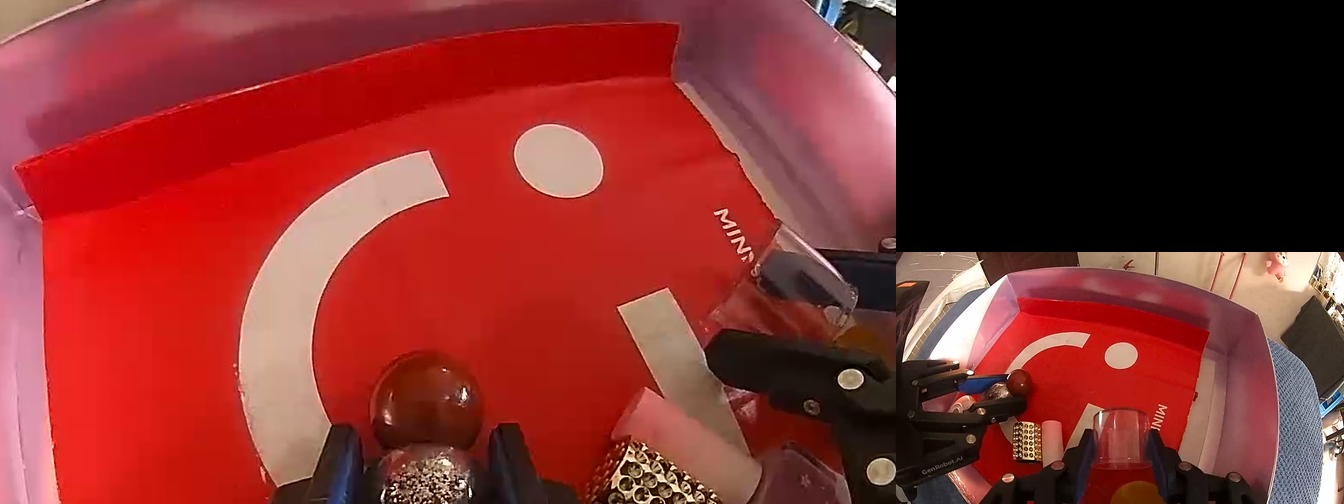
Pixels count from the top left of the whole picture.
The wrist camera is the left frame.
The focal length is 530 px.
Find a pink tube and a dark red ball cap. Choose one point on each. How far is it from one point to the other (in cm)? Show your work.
Pink tube: pixel (692, 445), depth ≈ 11.5 cm
Dark red ball cap: pixel (427, 402), depth ≈ 11.4 cm
Difference in the image plane ≈ 6.7 cm
Depth difference = 11.5 - 11.4 = 0.1 cm
Straight-line distance = sqrt(difference in the image plane^2 + depth difference^2) = sqrt(6.7^2 + 0.1^2) = 6.7 cm
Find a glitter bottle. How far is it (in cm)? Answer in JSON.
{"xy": [427, 497], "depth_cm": 9.9}
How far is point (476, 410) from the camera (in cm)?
11.7
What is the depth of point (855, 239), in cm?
16.2
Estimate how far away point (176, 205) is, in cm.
15.4
